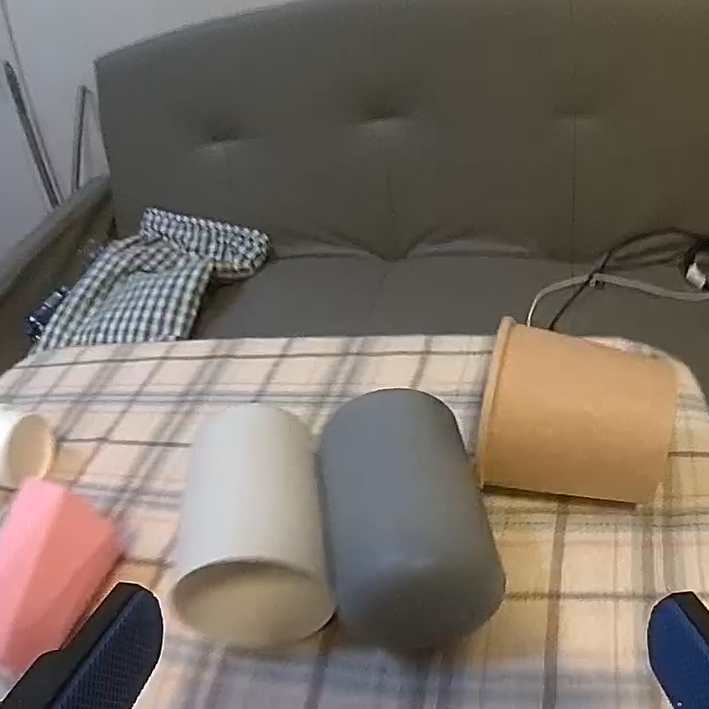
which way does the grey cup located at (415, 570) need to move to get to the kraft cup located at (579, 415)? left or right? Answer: right
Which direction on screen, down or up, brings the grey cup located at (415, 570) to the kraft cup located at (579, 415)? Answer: up
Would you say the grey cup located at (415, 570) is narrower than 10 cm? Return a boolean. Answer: true
